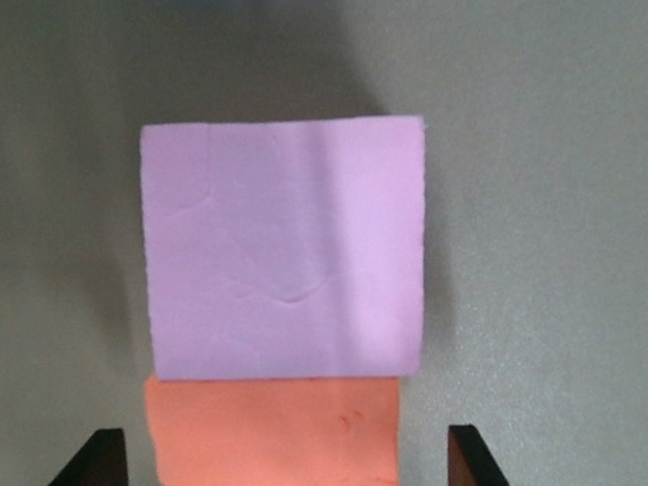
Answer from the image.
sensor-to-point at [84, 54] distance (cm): 17.6
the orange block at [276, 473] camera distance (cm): 13.3
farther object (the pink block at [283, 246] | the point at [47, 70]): point at [47, 70]
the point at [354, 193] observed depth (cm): 12.4
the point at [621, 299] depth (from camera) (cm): 18.3
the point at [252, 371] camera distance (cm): 12.9
